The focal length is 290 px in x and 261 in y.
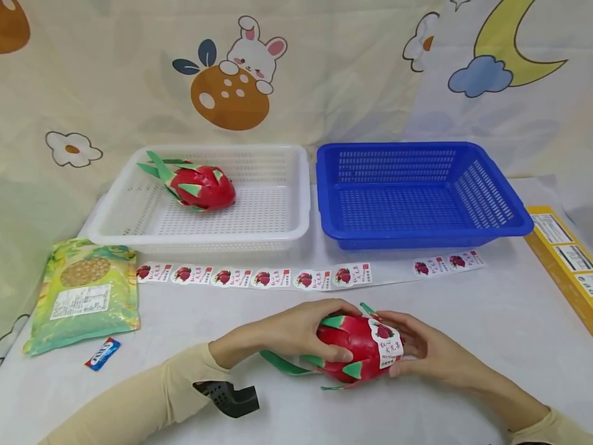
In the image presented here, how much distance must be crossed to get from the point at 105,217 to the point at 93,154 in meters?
0.190

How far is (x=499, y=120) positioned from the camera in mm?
547

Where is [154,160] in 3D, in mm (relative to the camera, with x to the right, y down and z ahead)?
(-275, -134, 584)

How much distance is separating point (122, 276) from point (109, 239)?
7.3cm

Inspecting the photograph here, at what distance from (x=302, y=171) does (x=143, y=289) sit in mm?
363

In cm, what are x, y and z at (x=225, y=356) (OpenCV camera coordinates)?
(-8.0, 17.0, 33.4)

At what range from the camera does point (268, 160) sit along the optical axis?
24.52 inches

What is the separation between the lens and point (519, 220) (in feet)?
1.472

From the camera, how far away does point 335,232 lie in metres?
0.564

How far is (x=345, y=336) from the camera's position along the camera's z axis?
35.7cm

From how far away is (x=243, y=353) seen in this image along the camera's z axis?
33.7 centimetres

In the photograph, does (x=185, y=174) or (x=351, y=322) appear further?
(x=185, y=174)

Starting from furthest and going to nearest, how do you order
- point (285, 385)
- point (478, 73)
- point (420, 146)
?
1. point (420, 146)
2. point (478, 73)
3. point (285, 385)

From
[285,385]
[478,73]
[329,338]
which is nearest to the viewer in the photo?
[329,338]

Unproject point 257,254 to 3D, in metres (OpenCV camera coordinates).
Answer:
(-0.071, 0.065, 0.540)

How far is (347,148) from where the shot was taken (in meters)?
0.599

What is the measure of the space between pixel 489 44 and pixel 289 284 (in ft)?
1.788

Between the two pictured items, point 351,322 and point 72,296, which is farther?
point 72,296

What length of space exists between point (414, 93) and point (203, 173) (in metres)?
0.422

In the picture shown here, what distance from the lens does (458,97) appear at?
1.688ft

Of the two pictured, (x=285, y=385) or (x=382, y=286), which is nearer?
(x=285, y=385)

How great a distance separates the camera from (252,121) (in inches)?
21.60

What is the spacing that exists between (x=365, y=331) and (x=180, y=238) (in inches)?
14.86
